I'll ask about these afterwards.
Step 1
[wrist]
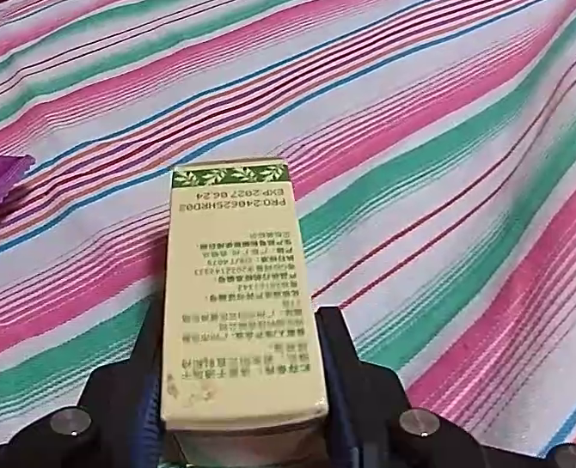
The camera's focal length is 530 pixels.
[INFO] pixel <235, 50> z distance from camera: 22.7cm
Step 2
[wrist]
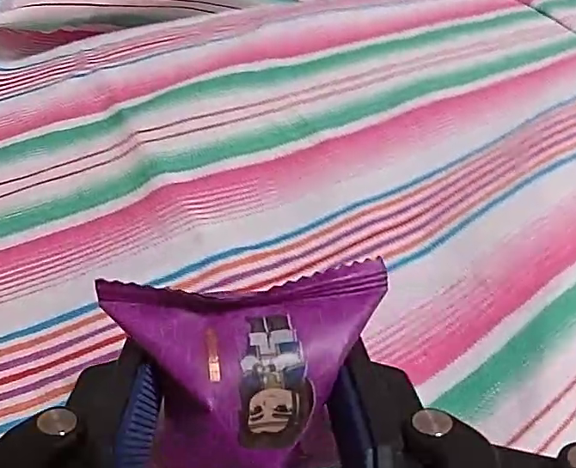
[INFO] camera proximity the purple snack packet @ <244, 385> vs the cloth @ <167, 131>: the purple snack packet
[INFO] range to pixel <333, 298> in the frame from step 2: 10.3cm
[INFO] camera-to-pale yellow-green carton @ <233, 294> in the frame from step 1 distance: 10.5cm
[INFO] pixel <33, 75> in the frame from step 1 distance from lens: 21.9cm
